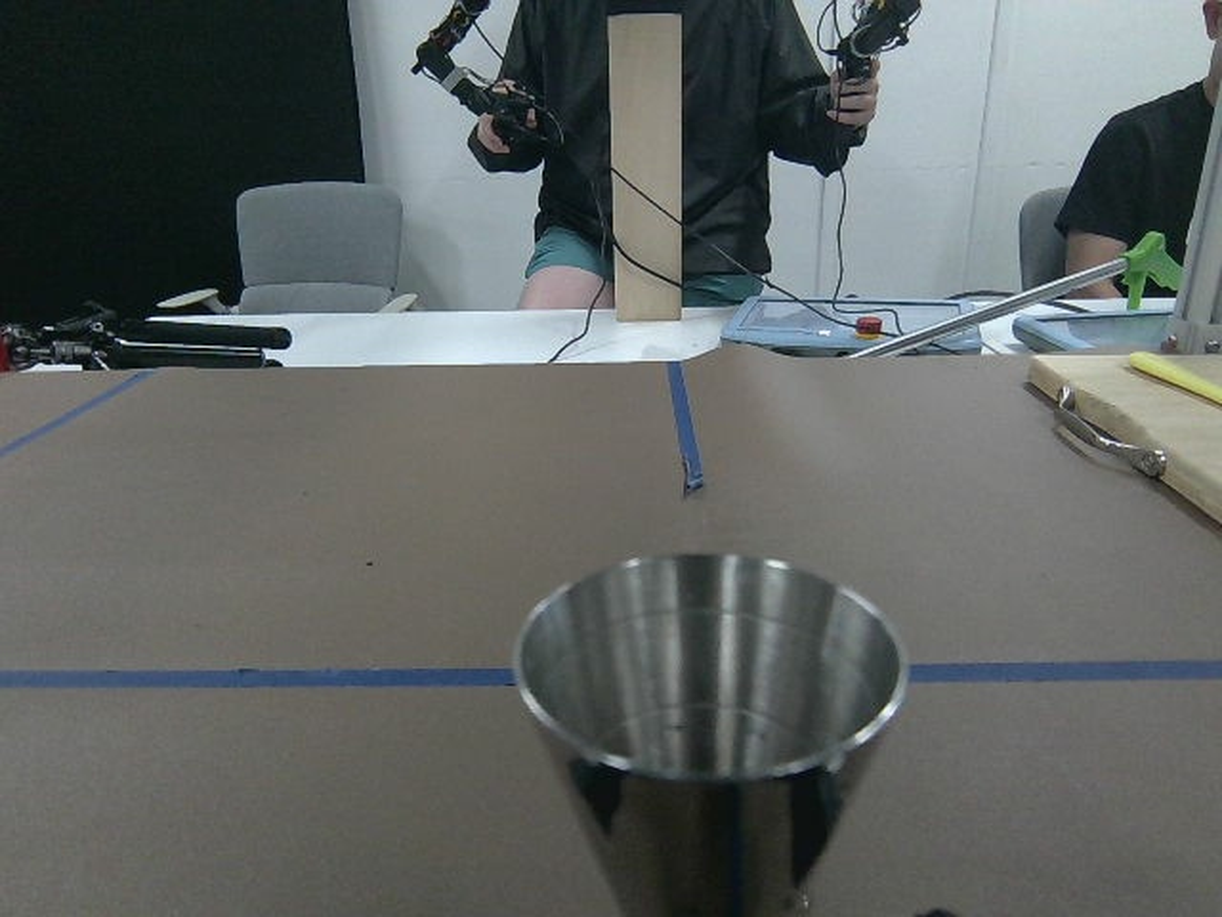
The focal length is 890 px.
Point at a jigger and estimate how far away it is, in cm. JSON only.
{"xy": [709, 709], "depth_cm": 14.2}
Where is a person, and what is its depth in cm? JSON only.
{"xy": [726, 119], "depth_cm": 151.0}
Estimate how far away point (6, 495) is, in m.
0.466
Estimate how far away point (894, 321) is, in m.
1.076
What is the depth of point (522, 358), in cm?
110.6
